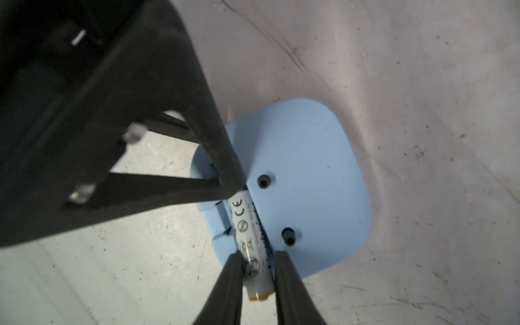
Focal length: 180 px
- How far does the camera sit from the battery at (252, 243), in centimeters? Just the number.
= 9
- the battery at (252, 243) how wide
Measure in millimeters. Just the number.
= 15
